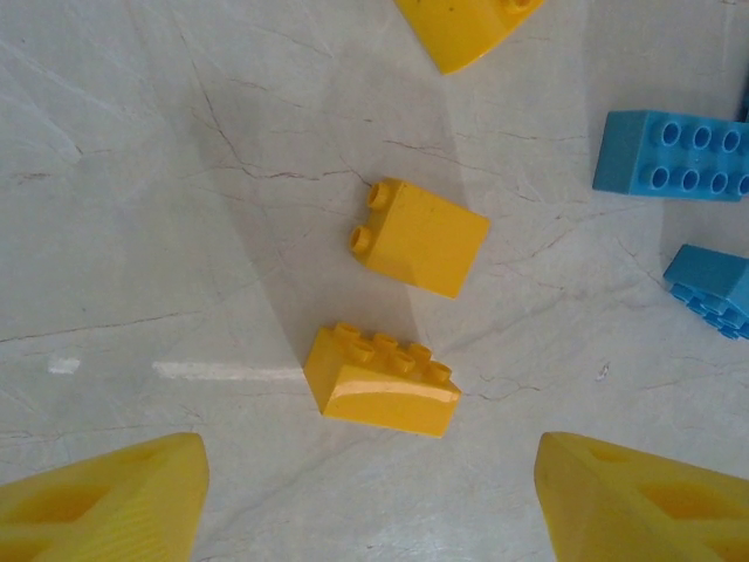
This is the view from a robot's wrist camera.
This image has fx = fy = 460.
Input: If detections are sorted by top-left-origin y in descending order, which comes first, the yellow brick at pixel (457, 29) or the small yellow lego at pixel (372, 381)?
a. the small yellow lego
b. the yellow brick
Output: a.
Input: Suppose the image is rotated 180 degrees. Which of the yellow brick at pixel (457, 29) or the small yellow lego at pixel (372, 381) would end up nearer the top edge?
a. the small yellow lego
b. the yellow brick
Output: a.
